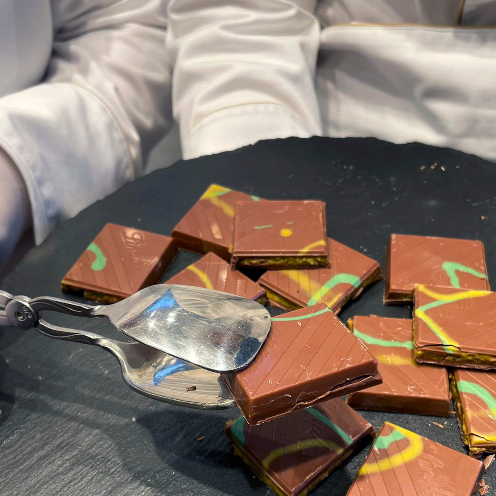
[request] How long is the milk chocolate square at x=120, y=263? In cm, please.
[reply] Around 5.5 centimeters, longest side.
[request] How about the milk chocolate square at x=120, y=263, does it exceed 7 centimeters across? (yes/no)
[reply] No
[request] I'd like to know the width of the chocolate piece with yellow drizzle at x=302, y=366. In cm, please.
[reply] Around 3.3 centimeters, I'd say.
